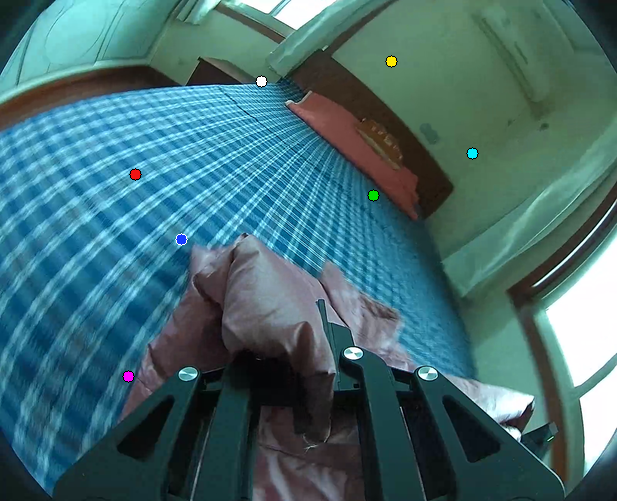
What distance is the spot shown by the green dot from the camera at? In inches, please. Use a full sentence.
The depth of the spot shown by the green dot is 40.6 in.
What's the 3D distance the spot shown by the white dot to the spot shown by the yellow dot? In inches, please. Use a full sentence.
Measured in 3D, the distance from the spot shown by the white dot to the spot shown by the yellow dot is 36.7 in.
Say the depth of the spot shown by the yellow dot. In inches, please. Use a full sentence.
The z-distance from the camera to the spot shown by the yellow dot is 46.8 in.
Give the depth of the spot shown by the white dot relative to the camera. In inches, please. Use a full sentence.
The distance from the camera to the spot shown by the white dot is 53.2 in.
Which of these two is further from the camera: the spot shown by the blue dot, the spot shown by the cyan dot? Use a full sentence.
Between the spot shown by the blue dot and the spot shown by the cyan dot, the object deeper in the scene is the spot shown by the cyan dot.
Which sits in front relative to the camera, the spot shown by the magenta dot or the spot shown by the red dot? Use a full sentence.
Of the spot shown by the magenta dot and the spot shown by the red dot, the shallower in depth is the spot shown by the magenta dot.
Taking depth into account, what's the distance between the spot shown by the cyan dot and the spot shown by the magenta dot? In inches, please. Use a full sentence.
Measured in 3D, the distance from the spot shown by the cyan dot to the spot shown by the magenta dot is 83.8 in.
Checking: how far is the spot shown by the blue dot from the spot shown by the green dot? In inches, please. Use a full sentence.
The real-world distance between the spot shown by the blue dot and the spot shown by the green dot is approximately 36.3 in.
